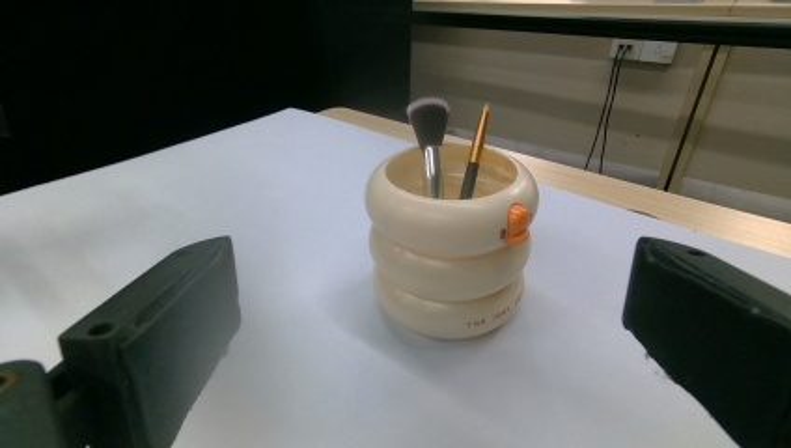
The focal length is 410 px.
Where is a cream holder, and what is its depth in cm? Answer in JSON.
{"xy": [448, 243], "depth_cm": 21.3}
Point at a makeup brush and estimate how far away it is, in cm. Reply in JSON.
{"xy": [426, 109], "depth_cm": 25.6}
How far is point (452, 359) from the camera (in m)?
0.247
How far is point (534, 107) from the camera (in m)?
1.520
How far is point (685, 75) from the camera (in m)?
1.207
